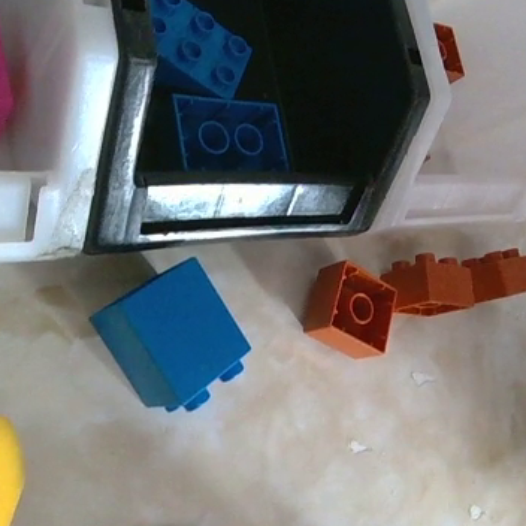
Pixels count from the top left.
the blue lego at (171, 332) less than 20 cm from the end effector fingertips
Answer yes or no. yes
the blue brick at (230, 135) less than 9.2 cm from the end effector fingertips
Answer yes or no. no
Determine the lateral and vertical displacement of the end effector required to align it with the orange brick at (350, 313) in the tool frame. right by 1.6 cm, down by 6.6 cm
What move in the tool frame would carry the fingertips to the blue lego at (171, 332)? left by 4.6 cm, down by 3.9 cm, forward by 8.7 cm
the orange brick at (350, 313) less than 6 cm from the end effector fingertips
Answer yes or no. no
